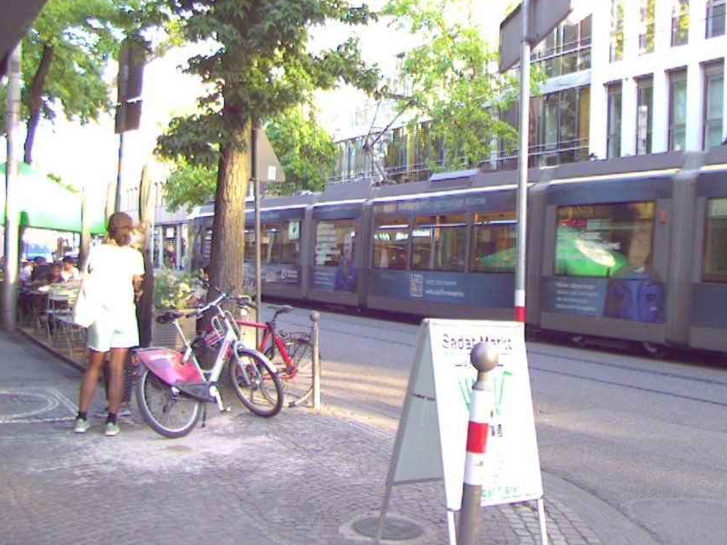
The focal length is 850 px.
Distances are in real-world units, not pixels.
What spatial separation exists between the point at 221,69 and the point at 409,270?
1233cm

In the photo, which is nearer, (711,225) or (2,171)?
(711,225)

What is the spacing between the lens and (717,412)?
8.45 meters

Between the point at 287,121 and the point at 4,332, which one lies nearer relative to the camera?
the point at 4,332

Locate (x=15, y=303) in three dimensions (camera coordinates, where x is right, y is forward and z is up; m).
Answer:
(-6.62, 16.23, -0.56)

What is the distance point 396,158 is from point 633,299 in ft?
90.4

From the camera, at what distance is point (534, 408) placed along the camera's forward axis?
28.1ft

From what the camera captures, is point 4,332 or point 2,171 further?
point 2,171

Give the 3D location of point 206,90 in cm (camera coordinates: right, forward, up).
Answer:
(-158, 855, 176)

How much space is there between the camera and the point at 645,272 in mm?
13688

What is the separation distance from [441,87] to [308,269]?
838 cm

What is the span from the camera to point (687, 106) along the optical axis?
84.7 ft

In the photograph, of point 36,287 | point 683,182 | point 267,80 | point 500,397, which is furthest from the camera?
point 36,287

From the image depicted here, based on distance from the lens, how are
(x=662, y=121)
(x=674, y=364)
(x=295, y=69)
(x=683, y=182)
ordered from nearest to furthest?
(x=295, y=69) < (x=674, y=364) < (x=683, y=182) < (x=662, y=121)

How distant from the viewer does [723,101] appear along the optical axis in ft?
80.9

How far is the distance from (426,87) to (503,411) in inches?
839

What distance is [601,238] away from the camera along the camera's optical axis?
14.5 meters

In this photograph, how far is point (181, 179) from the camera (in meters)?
53.3

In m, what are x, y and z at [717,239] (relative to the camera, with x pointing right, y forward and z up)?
(5.37, 12.68, 0.48)

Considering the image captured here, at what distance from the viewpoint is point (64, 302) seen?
6498 mm

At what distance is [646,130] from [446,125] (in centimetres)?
648

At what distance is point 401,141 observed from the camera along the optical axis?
4532 cm

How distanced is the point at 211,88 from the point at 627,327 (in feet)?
27.7
